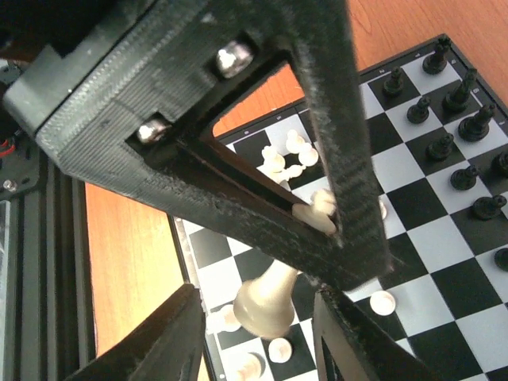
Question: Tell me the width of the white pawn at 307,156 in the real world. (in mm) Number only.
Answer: 17

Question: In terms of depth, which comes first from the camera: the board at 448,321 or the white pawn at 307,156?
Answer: board

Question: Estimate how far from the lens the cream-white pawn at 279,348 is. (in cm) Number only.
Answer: 21.4

